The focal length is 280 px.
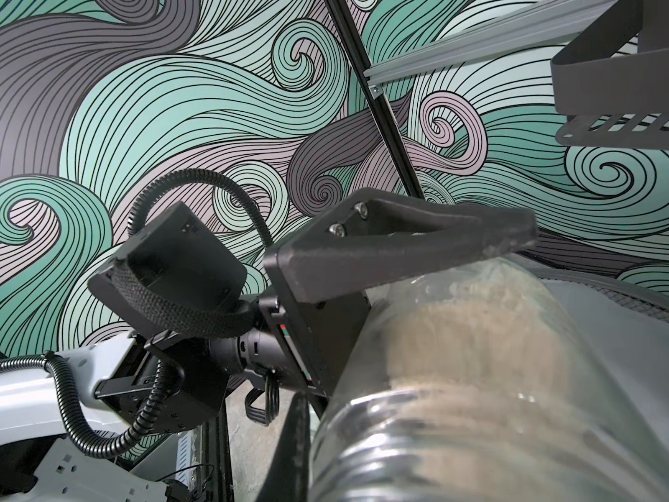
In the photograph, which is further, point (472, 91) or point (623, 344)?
point (472, 91)

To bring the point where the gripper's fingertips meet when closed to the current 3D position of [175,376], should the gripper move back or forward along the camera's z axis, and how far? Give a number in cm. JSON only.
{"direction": "forward", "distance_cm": 8.0}

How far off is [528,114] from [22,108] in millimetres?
801

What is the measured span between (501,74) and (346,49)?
0.36 meters

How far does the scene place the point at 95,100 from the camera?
48.6 centimetres

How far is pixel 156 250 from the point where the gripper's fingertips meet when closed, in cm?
11.3

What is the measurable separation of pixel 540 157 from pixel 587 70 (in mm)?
288

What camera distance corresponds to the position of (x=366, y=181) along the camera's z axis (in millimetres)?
773

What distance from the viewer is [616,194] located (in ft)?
1.26

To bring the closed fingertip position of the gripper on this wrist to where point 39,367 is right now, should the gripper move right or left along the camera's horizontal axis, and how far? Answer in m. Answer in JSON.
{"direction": "left", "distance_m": 0.216}

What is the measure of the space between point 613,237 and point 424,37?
16.42 inches

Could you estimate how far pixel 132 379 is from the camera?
185 millimetres

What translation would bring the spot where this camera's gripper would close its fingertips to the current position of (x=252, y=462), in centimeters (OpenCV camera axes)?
(-16.7, 35.5, 48.2)

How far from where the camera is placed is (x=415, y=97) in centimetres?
59.2

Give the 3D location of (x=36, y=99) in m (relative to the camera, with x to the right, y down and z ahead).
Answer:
(-0.495, -0.234, 0.456)

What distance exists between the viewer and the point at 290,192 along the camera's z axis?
69.3cm

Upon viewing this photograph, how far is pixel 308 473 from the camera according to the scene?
6.4 cm

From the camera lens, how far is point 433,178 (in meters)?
0.70

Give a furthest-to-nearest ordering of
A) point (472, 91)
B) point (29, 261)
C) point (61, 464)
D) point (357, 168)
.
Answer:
point (357, 168) > point (29, 261) > point (472, 91) > point (61, 464)

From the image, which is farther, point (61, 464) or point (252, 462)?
point (252, 462)

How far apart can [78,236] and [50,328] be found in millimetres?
189

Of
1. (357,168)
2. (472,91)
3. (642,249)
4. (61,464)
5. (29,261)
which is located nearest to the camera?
(61,464)

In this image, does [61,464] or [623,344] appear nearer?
[623,344]

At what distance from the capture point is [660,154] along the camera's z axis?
323 millimetres

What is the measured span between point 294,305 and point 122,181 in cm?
59.7

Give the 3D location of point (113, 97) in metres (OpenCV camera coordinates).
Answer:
(-0.396, -0.256, 0.496)

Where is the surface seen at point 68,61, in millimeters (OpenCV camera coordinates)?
(-444, -293, 458)
